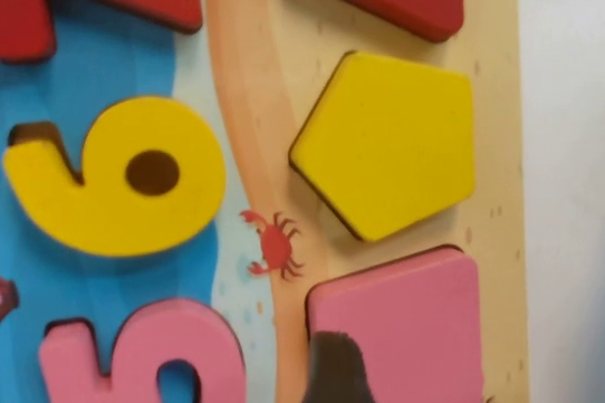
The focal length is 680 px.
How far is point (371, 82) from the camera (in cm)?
12.5
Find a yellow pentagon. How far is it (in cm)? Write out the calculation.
Pixel: (386, 143)
Edge pixels: (349, 226), (438, 68)
Size in the image = √((438 − 349)² + (226 − 68)²) = 181 px
Real size ≈ 3.4 cm
Depth = focal length × real size ÷ size in the image = 680 × 3.4 ÷ 181 = 12.8 cm
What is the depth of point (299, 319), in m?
0.140
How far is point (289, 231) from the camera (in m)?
0.136
